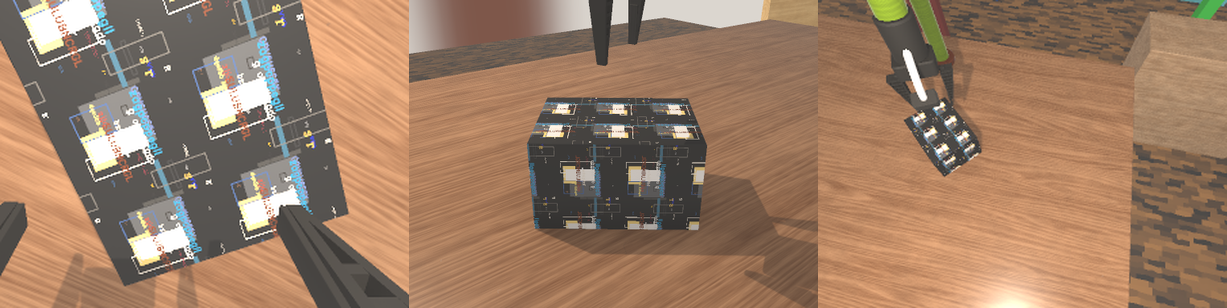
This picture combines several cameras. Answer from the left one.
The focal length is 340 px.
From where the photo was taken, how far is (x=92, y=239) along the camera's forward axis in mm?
298

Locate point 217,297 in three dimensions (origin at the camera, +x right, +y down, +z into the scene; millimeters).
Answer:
(9, 136, 343)

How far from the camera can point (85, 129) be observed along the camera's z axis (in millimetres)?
161

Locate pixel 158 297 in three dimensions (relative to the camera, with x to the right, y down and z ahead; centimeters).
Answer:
(-4.6, 13.6, 33.3)

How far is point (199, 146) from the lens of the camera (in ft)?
0.573

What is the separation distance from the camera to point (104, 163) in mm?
170

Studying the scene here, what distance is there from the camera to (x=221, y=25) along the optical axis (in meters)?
0.154

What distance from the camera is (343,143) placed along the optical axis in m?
0.302

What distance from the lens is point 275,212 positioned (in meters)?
0.197

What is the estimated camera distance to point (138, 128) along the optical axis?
166 mm

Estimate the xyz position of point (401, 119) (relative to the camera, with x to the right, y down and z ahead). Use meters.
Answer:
(0.153, -0.028, 0.302)

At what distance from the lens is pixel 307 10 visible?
25.6 cm
